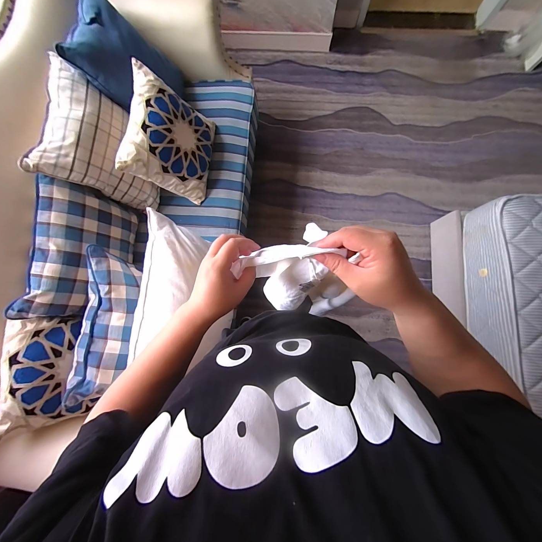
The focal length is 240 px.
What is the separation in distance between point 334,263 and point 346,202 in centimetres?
139.1

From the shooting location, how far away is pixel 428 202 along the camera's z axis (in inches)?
60.75

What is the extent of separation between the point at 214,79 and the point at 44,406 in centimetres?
154.6

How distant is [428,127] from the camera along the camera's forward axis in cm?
157.5

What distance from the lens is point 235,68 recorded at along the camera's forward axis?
1.231m

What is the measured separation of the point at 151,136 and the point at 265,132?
0.781 m

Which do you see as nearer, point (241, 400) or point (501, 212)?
point (241, 400)

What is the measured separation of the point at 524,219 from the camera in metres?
1.008

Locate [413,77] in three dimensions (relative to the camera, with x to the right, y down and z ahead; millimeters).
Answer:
(982, -1342, 1673)

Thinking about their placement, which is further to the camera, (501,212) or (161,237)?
(501,212)

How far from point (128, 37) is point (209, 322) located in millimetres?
1257

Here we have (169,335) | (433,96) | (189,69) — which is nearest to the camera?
(169,335)

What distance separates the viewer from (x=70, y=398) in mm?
693

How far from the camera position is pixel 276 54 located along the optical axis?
168.5cm

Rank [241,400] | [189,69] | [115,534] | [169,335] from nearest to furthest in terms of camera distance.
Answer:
[115,534]
[241,400]
[169,335]
[189,69]

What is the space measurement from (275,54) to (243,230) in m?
1.413

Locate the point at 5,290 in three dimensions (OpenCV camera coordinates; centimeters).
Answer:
(-91.4, 6.7, 80.0)

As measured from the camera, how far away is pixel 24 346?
2.397 feet

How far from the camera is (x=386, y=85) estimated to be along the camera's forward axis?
164.7 cm

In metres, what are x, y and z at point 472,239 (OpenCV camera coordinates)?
(0.979, -0.154, 1.180)

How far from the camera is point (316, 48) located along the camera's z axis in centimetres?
163.3

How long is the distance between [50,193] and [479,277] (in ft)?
5.855

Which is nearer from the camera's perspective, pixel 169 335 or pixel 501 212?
pixel 169 335
